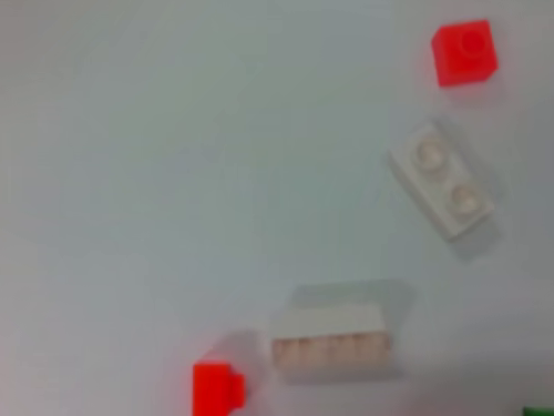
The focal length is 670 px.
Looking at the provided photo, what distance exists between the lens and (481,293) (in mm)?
202

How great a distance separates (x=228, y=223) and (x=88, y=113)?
0.055 meters

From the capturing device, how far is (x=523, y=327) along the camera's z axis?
20.1 cm

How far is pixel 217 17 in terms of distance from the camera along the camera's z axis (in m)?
0.211

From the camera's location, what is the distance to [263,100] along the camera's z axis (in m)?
0.208

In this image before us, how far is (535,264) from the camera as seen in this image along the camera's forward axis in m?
0.204

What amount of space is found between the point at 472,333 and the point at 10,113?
0.154 meters

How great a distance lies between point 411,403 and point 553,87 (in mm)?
106

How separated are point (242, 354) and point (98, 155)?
0.074 m

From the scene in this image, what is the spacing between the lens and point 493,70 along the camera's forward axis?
0.672 feet

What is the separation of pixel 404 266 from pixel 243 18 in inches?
3.63

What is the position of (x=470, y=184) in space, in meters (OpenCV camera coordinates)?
(0.057, -0.007, 0.201)

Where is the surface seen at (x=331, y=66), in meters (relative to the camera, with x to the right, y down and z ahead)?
(0.017, -0.045, 0.210)

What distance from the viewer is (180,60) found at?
0.209 m

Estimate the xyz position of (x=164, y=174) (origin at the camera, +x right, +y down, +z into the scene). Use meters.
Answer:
(-0.034, -0.010, 0.204)

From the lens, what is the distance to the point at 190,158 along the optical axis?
0.205 meters

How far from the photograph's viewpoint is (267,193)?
8.03 inches

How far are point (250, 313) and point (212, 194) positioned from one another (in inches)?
1.47
